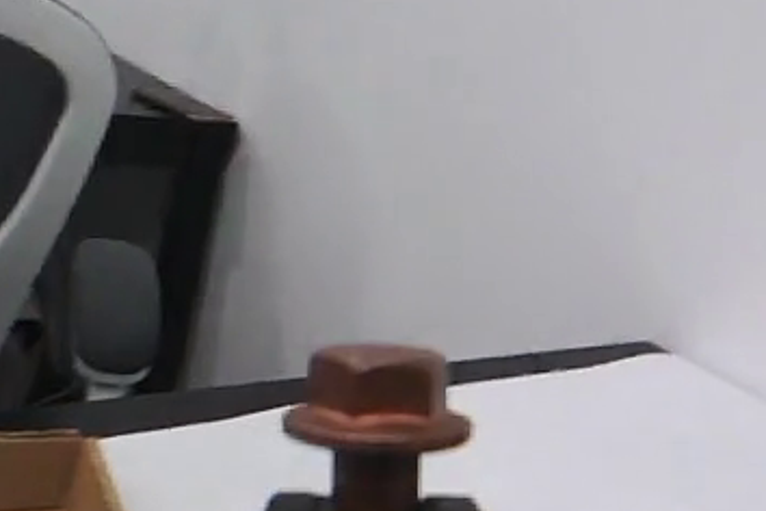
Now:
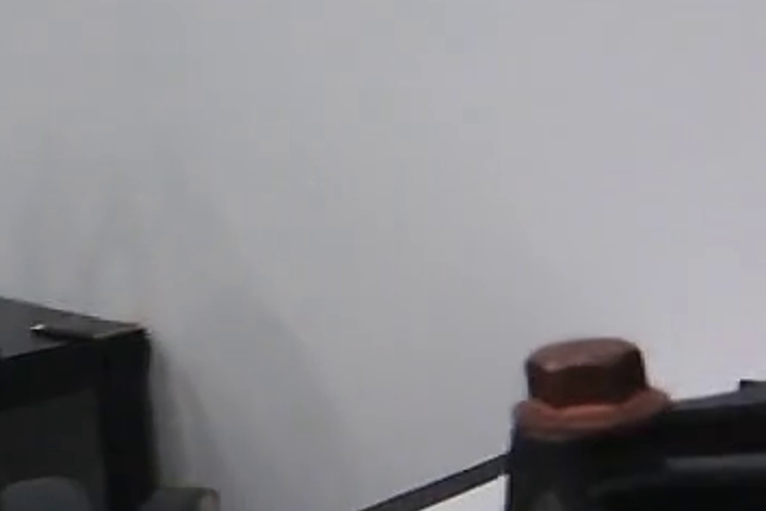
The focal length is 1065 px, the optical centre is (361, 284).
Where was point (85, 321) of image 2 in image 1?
[184, 99]
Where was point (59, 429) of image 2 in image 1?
[131, 195]
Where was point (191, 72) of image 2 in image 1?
out of view
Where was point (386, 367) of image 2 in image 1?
[465, 237]
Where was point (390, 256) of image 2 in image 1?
[505, 134]
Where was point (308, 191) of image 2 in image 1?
[443, 44]
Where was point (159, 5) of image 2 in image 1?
out of view
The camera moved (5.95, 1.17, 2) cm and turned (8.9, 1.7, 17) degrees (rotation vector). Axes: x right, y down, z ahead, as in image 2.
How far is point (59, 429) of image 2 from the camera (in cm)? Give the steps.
In image 1: (131, 195)
Lens distortion: small
With the camera's turn undone = (131, 195) rotated by (-8.9, -1.7, -17) degrees = (105, 435)
Disparity in x = 105 − 59 = 46 px
Pixels from centre = 105 − 361 = -256 px
Depth = (focal length × move right − pixels from centre × move ahead) / disparity = (1065 × 5.95 − (-256) × 2) / 46 = (6336.75 − (-512)) / 46 = 6848.75 / 46 = 148.9 cm
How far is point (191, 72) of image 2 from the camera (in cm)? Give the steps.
In image 1: out of view, so can't triangulate
Estimated depth ≈ 127.4 cm
